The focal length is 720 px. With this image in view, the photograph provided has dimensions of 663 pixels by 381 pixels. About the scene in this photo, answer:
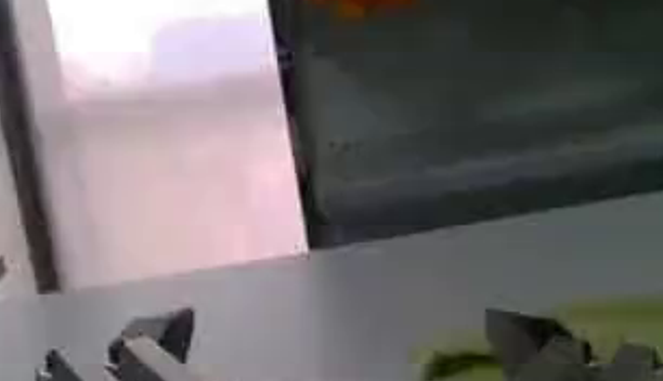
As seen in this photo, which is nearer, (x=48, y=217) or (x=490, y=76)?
(x=490, y=76)

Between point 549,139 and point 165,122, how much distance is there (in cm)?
91.5

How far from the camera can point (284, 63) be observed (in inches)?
40.90

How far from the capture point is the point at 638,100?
1489 mm

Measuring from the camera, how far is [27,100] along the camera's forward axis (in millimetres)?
1733

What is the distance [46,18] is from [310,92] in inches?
28.09

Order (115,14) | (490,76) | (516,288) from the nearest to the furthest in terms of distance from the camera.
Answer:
(516,288)
(490,76)
(115,14)

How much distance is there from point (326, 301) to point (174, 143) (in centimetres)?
130.7

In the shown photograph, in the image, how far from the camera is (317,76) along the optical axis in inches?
59.27

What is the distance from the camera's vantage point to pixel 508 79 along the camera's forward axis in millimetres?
1526

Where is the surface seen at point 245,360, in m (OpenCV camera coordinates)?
(-0.053, 0.102, 0.438)

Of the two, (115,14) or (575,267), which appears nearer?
(575,267)

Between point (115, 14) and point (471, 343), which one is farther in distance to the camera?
point (115, 14)

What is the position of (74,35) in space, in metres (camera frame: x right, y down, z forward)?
(-0.632, -0.381, 1.705)

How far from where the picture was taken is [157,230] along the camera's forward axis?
1.80 meters

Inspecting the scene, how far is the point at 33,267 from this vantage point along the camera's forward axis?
70.79 inches

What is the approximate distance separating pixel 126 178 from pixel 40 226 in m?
0.25

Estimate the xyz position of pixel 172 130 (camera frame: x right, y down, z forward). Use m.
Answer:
(-0.395, -0.149, 1.742)

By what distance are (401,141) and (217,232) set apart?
567 millimetres

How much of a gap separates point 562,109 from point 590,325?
1.20 m

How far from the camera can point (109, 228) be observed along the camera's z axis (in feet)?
5.89

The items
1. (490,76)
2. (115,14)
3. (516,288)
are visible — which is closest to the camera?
(516,288)

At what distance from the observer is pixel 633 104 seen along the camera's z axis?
1.47 m
